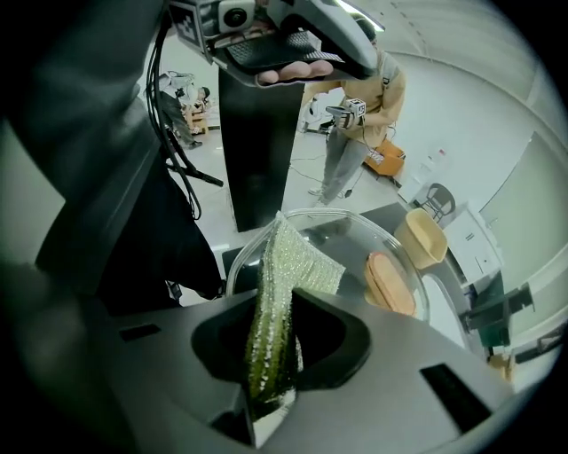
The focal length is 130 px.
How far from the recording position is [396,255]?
201mm

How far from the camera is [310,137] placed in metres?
3.022

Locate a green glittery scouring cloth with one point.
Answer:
(286, 264)

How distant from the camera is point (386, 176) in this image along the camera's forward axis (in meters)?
2.426

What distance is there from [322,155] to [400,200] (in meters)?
1.690

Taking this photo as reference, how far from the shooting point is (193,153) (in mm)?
1735

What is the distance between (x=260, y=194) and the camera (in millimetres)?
837

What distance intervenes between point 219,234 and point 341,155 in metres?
1.197

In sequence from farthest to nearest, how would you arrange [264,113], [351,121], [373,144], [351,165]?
[351,165] > [373,144] > [351,121] > [264,113]

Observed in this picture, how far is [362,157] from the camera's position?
0.862 meters

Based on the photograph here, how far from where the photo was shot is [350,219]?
23.1 centimetres

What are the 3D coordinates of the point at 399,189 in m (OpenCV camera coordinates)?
(2.185, -0.646, 2.017)

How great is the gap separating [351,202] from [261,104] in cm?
152.3

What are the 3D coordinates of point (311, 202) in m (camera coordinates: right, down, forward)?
(0.312, -0.235, 1.472)

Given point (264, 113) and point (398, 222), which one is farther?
point (264, 113)

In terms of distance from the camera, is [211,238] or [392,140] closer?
[211,238]

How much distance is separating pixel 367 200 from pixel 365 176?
78.0 cm

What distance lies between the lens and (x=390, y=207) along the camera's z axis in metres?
0.303
